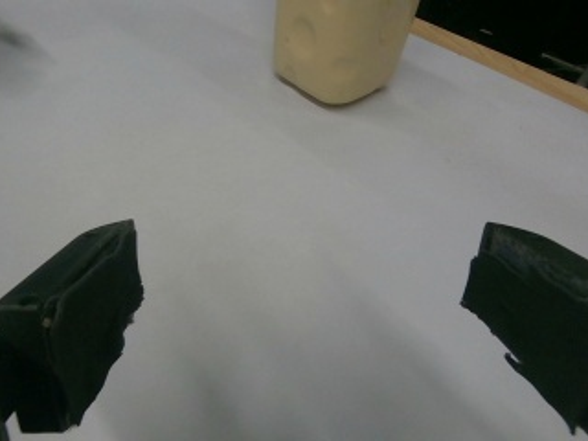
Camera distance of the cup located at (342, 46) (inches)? 11 in
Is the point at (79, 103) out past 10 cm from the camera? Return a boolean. true
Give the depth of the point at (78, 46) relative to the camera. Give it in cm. 34 cm
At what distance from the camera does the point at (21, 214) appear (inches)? 8 in
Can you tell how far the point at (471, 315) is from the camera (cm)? 20 cm
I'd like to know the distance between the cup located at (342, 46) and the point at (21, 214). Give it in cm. 23 cm
